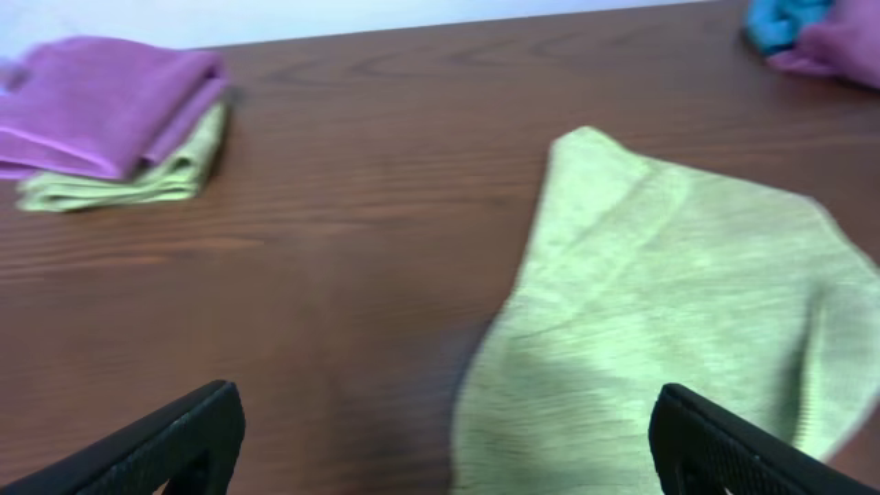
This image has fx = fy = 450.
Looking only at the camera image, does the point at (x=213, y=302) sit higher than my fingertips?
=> yes
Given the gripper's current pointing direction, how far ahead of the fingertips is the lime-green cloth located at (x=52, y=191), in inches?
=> 8.8
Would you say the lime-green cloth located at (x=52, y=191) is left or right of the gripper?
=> left
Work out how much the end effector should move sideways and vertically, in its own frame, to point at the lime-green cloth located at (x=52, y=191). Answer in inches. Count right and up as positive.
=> [-10.7, -1.1]
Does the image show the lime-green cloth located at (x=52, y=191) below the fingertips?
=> no
